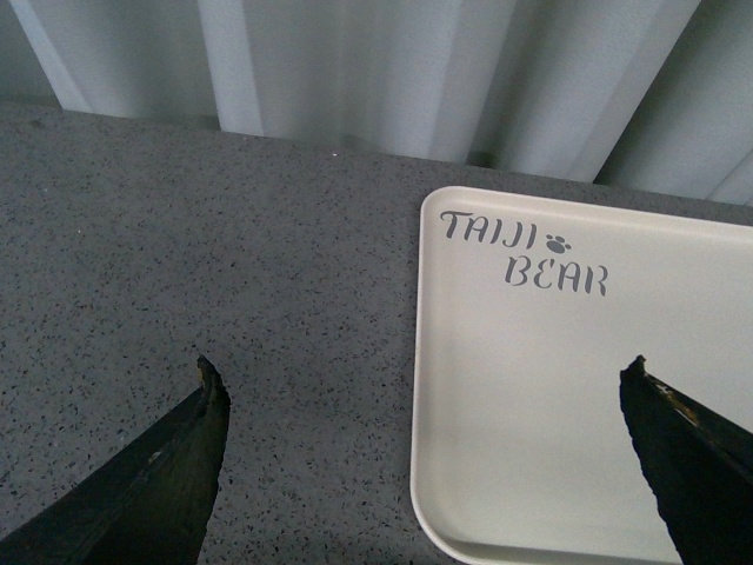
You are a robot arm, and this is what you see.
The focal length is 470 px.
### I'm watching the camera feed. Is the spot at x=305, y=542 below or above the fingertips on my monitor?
Below

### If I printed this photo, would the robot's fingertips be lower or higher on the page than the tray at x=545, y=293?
Lower

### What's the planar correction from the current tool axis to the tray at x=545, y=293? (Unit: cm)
Right: 11.6 centimetres, then down: 10.6 centimetres

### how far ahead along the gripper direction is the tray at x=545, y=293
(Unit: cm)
22.0 centimetres

